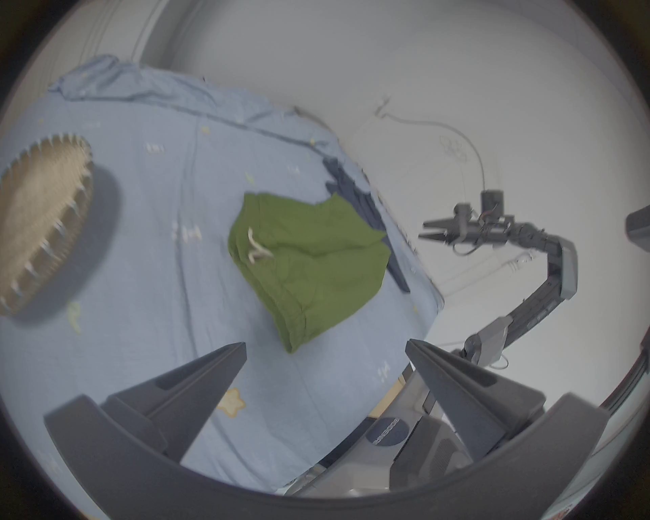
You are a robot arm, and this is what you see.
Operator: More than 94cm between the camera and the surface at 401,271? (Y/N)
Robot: N
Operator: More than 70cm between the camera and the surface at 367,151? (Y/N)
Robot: Y
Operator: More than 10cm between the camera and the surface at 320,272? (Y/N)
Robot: Y
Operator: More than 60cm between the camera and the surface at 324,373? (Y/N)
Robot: N
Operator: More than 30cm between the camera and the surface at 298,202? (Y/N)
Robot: Y
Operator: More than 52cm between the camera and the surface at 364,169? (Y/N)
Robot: Y
